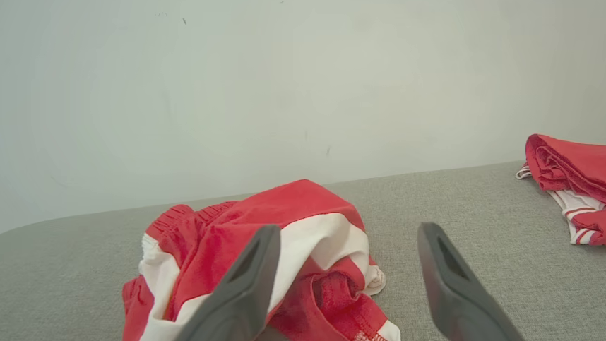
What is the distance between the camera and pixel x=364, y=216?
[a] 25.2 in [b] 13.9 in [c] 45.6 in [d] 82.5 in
b
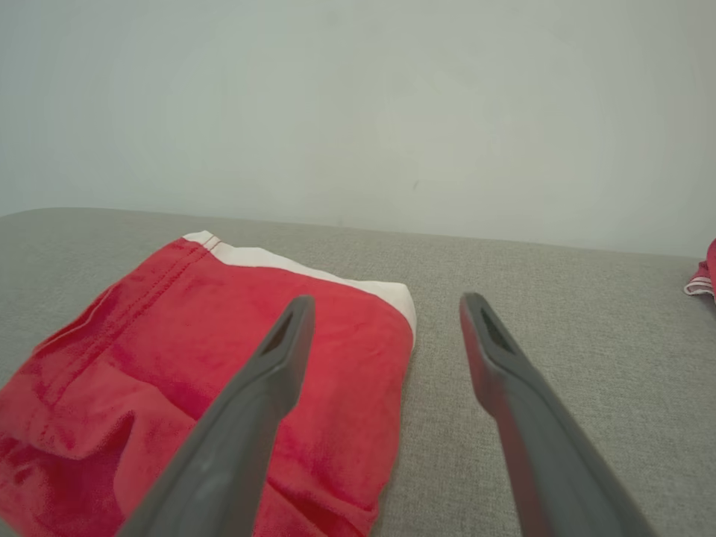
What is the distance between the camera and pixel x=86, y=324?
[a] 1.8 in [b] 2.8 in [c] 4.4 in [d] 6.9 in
d
